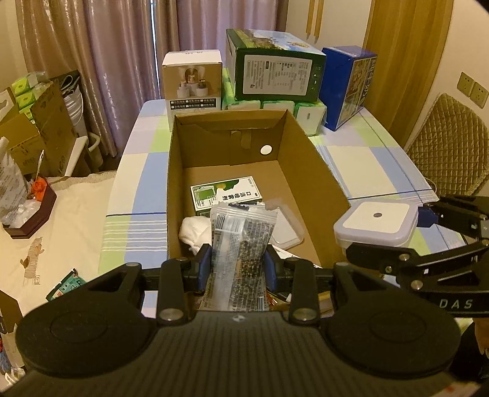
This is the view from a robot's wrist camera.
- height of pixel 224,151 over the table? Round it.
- It's 4 centimeters up.
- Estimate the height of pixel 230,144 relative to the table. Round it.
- It's 6 centimeters up.
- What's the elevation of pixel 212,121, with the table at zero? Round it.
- It's 11 centimeters up.
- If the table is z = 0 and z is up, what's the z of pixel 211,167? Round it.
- It's 0 centimeters up.
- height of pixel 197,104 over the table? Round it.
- Its height is 8 centimeters.
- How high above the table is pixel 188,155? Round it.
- It's 3 centimeters up.
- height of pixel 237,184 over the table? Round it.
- It's 3 centimeters up.
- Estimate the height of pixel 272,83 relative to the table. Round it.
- Its height is 14 centimeters.
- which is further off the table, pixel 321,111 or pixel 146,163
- It's pixel 321,111.
